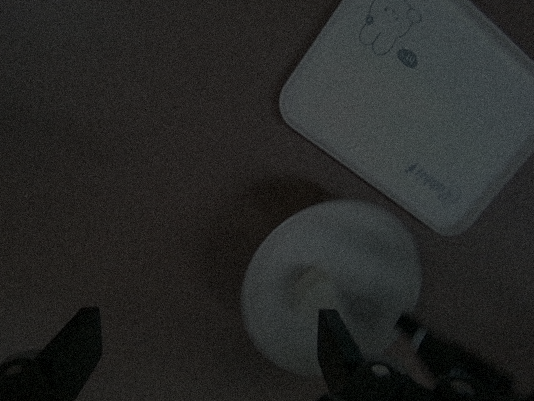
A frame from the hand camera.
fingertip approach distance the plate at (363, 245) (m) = 0.308
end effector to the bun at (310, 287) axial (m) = 0.308
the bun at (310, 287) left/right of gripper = right
